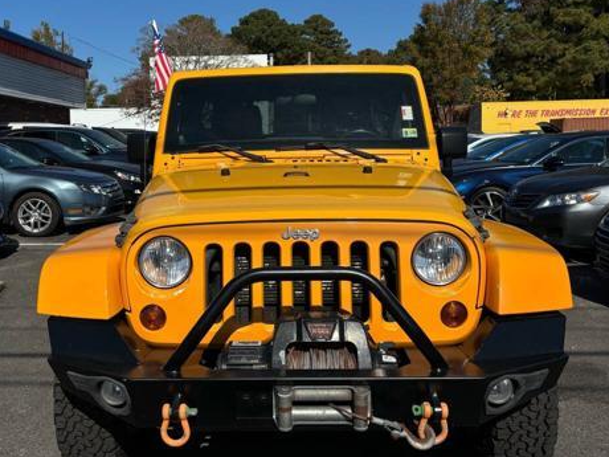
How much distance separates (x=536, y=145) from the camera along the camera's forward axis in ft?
40.0

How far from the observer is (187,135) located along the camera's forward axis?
416 cm

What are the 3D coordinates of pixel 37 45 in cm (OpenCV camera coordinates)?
(-923, -632, 2425)

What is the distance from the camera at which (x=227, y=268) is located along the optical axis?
2781mm

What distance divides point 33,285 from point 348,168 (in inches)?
169

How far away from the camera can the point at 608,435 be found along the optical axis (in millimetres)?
3648

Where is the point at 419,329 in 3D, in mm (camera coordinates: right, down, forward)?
(393, 345, 2514)

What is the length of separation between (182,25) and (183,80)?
37017mm

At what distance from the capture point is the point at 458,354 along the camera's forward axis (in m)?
2.75

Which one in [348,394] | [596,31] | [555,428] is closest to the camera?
[348,394]

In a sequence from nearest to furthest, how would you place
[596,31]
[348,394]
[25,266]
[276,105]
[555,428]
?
[348,394], [555,428], [276,105], [25,266], [596,31]

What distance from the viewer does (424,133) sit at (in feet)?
13.6

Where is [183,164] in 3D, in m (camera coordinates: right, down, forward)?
(-0.69, -0.36, 4.05)

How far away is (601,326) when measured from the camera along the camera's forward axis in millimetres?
5587

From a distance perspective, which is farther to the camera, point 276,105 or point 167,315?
point 276,105

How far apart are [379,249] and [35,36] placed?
2863 inches

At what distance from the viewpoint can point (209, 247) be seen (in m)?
2.79

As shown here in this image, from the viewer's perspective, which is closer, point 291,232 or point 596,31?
point 291,232

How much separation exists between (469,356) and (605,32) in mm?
40140

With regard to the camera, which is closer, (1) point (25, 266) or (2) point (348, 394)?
(2) point (348, 394)

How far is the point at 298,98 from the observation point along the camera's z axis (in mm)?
4167

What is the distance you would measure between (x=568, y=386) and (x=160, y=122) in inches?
112

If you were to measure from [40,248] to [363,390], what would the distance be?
7450mm
